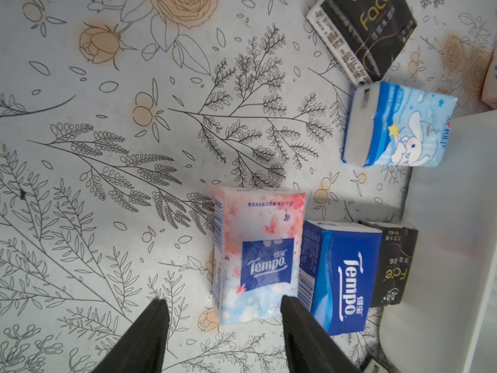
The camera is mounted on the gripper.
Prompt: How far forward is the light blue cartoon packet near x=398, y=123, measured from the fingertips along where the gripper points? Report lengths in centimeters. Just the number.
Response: 8.3

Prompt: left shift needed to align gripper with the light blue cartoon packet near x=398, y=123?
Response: nope

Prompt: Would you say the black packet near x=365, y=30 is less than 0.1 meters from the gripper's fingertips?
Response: nope

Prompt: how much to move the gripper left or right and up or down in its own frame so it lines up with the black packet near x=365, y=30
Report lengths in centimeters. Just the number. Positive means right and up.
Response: 9.0, 11.1

